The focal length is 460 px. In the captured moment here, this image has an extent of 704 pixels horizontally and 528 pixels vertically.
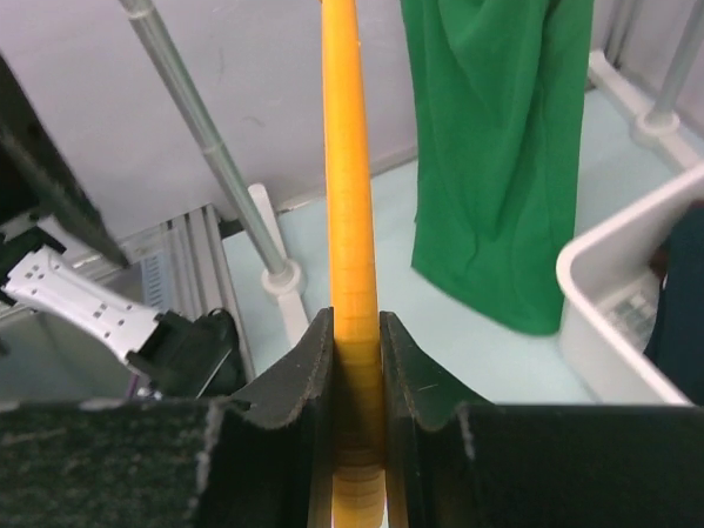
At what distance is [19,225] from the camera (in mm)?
271

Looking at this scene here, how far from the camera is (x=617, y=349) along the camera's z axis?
0.348 m

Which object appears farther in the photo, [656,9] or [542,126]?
[656,9]

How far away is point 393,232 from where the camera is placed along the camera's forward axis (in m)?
0.661

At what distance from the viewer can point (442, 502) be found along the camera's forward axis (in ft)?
0.160

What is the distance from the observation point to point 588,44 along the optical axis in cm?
33.8

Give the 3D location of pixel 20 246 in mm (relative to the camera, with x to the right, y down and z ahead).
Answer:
(-331, -18, 463)

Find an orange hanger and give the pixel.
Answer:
(349, 218)

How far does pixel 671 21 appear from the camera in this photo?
0.662 metres

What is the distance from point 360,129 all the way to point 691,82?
76.5cm

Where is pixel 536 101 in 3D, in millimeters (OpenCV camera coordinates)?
(160, -140, 392)

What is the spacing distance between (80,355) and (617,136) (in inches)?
33.32

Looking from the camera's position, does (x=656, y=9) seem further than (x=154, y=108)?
Yes

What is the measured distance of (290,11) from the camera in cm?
56.9

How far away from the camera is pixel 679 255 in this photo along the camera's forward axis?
1.346 feet

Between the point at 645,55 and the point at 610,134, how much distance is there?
6.66 inches

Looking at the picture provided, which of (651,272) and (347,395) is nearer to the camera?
(347,395)

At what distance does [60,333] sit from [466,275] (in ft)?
1.930
